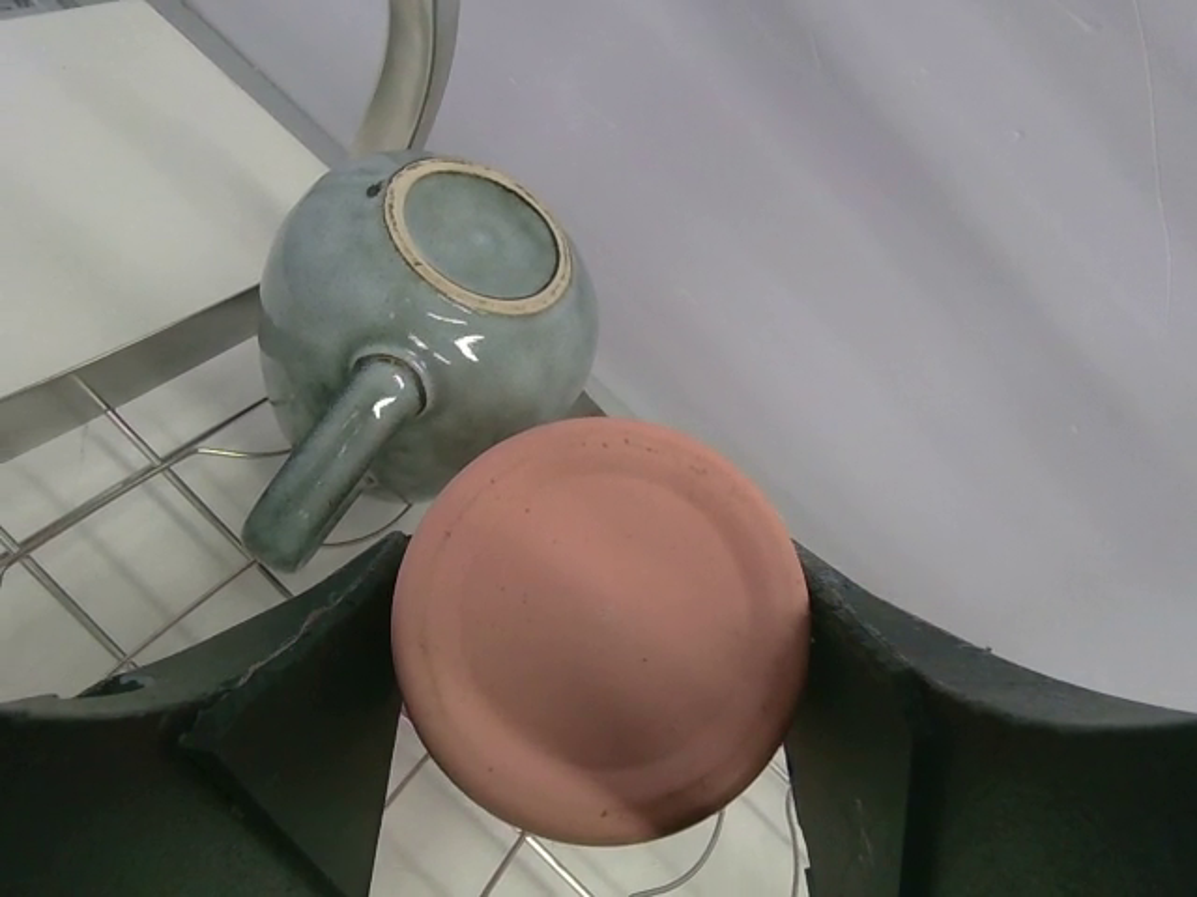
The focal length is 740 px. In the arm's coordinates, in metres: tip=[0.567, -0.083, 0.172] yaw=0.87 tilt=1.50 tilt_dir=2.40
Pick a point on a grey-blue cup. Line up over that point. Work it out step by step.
Grey-blue cup: pixel (431, 327)
Going straight down, the gripper lands at: (364, 713)
Offset right in the picture: about -0.040 m, ignoring height (the point only appears right of the landing spot because of the viewpoint)
Offset up in the picture: about 0.052 m
Picture right, in the arm's axes = (cos(yaw), sin(yaw)) = (cos(0.87), sin(0.87)) = (0.645, 0.764)
Picture up, in the arm's axes = (-sin(yaw), cos(yaw)) = (-0.764, 0.645)
Move = offset right * picture right + offset up * picture up = -0.040 * (0.645, 0.764) + 0.052 * (-0.764, 0.645) = (-0.066, 0.003) m
Goal = tip + move = (0.567, -0.083) + (-0.066, 0.003) = (0.501, -0.080) m
Length of the move = sqrt((-0.066)^2 + 0.003^2) = 0.066 m
Lined up to begin with (within 0.02 m)? 0.066 >= 0.02, so no
